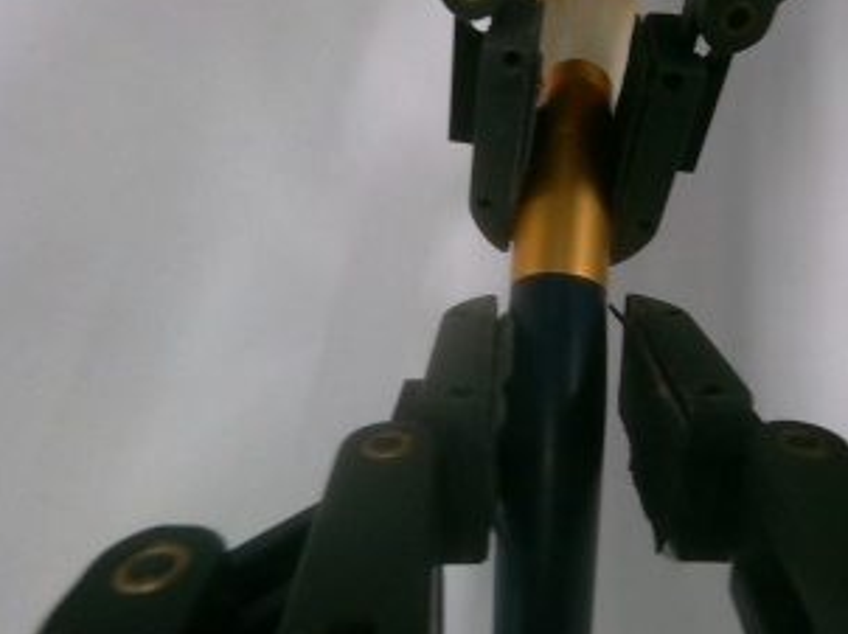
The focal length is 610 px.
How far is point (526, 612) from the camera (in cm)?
7.9
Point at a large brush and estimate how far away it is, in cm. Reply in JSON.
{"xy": [548, 439], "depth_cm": 8.3}
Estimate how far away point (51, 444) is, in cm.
14.2
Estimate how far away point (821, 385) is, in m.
0.175
